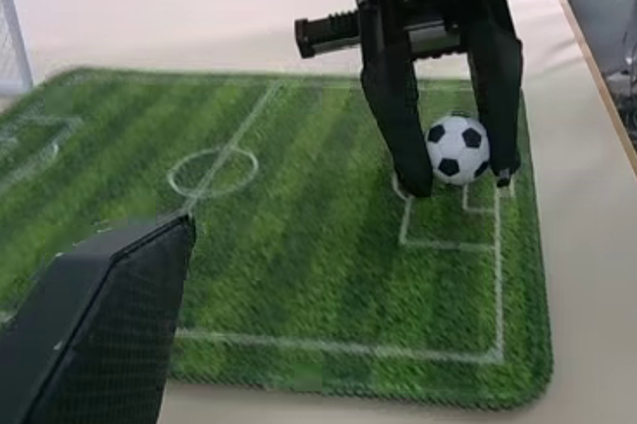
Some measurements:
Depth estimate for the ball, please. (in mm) 230 millimeters
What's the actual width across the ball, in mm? 20 millimeters
